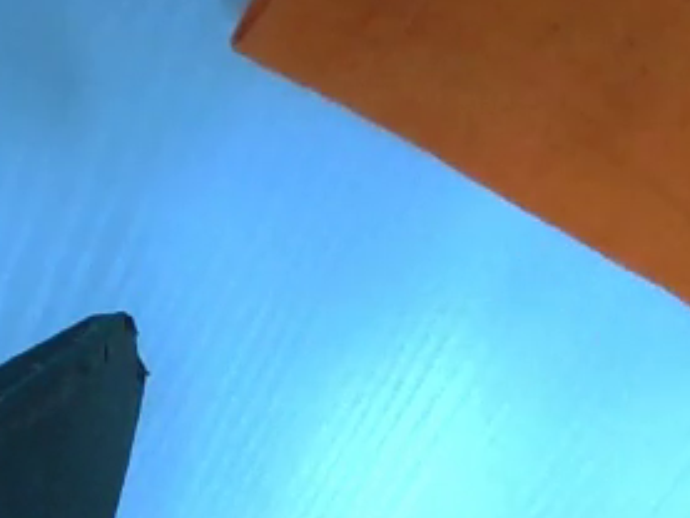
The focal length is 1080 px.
estimated depth of pixel (140, 95): 6.8 inches
nearer to lens (pixel (616, 310) / pixel (486, 100)): pixel (486, 100)
range to pixel (110, 394): 5.7 inches
pixel (462, 481) camera depth: 8.9 inches
distance between pixel (349, 272) and pixel (462, 481): 2.4 inches
pixel (349, 272) z distance from camera: 7.6 inches
